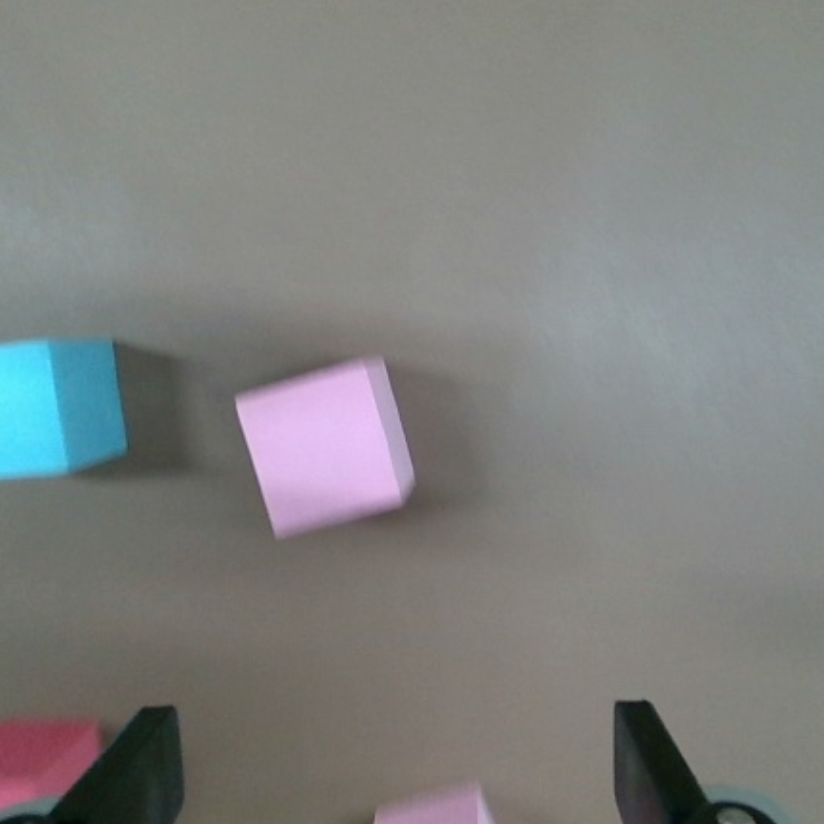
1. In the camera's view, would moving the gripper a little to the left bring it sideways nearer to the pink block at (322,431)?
yes
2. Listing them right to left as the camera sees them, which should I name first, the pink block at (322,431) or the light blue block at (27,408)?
the pink block
